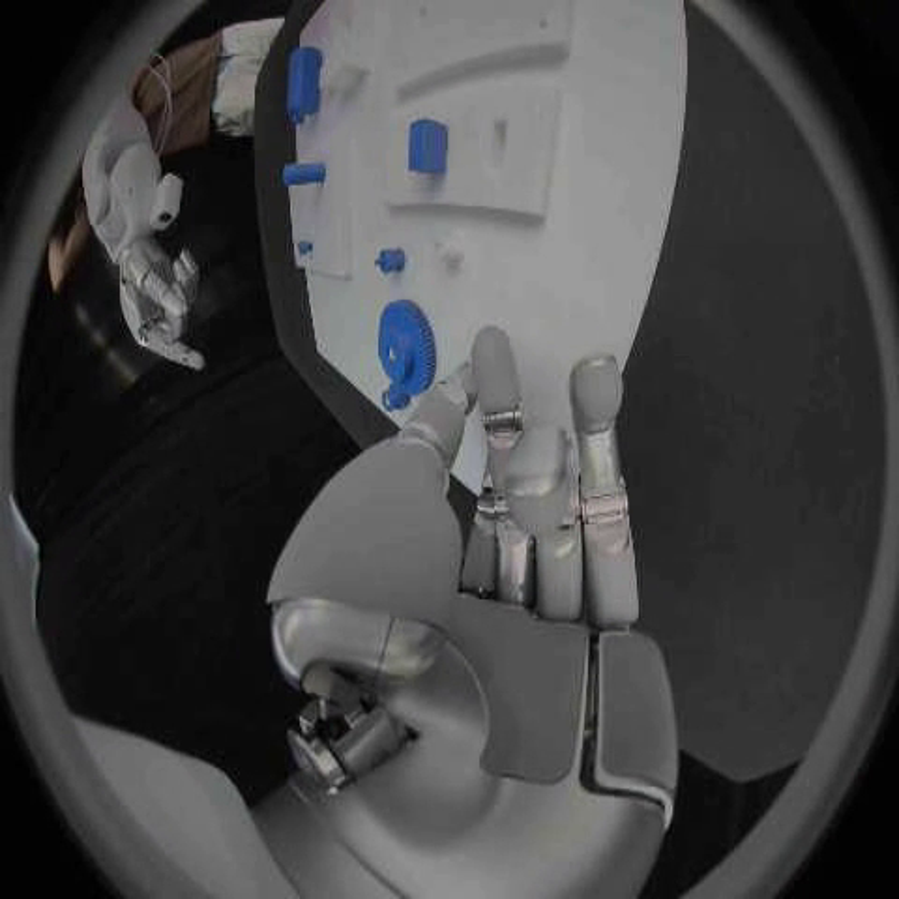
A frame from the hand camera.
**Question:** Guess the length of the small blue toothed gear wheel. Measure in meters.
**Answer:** about 0.076 m

